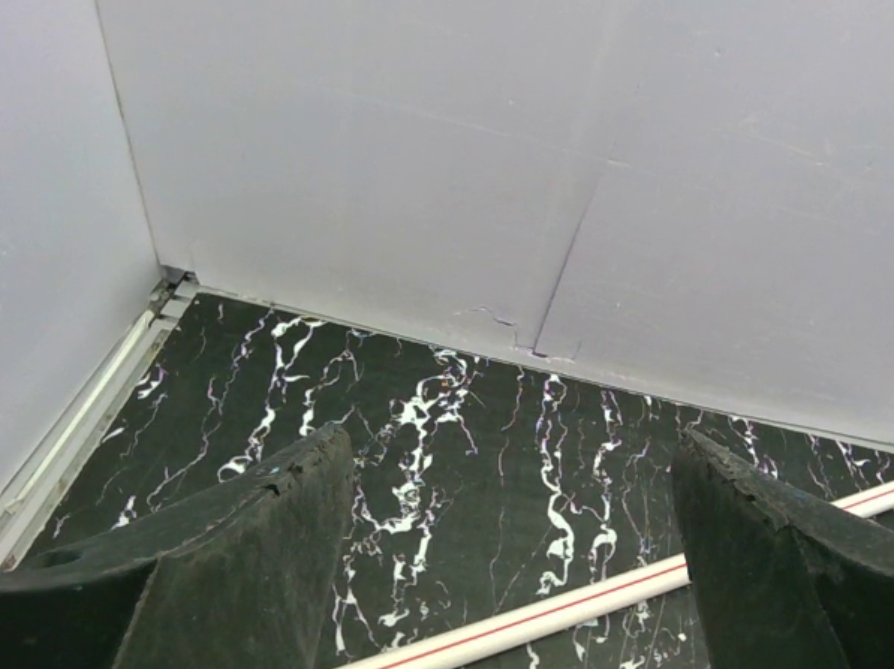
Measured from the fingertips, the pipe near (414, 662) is 0.359 meters away.
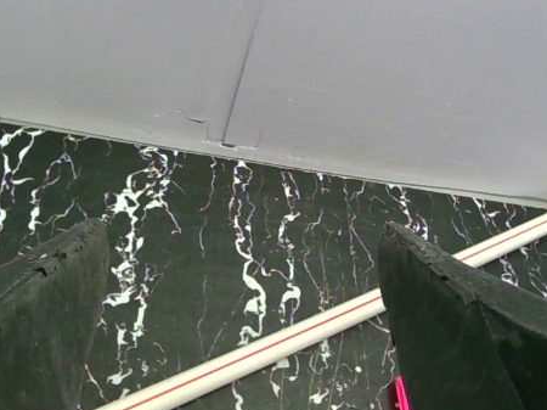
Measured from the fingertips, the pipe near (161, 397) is 0.354 meters away.
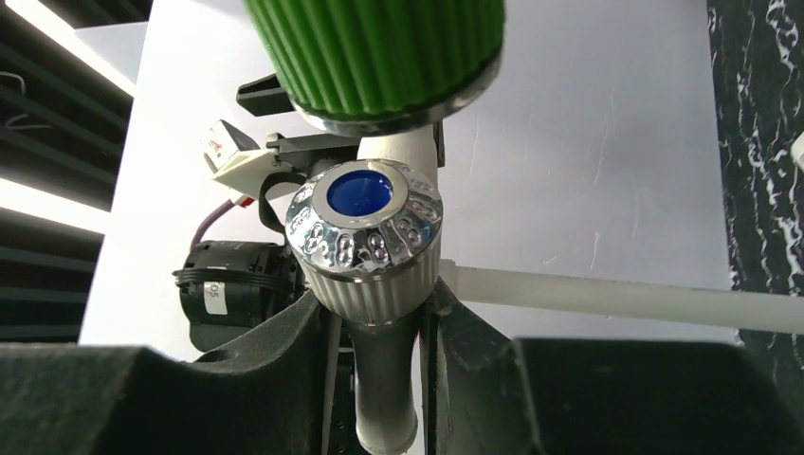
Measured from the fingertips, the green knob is 0.107 meters away.
